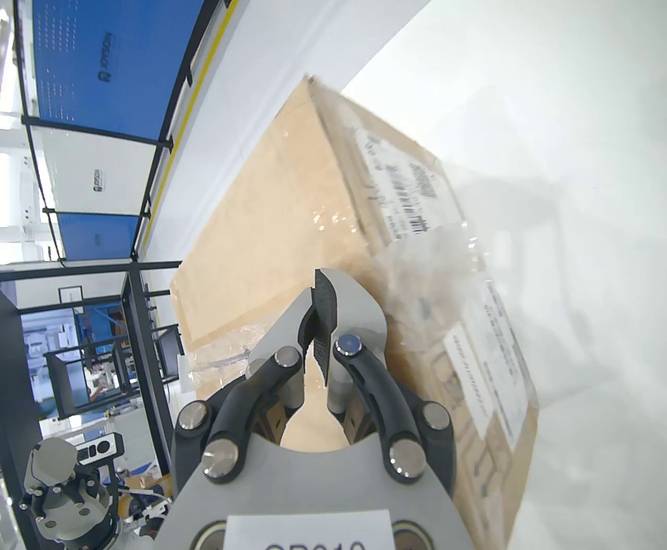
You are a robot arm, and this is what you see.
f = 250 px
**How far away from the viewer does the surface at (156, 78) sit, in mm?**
1808 mm.

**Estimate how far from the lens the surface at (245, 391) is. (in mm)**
73 mm.

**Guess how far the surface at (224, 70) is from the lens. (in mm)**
1663 mm.

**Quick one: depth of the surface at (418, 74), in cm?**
23.5 cm.

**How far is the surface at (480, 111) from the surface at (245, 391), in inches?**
10.6 in.

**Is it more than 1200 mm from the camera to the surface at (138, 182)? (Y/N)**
Y.

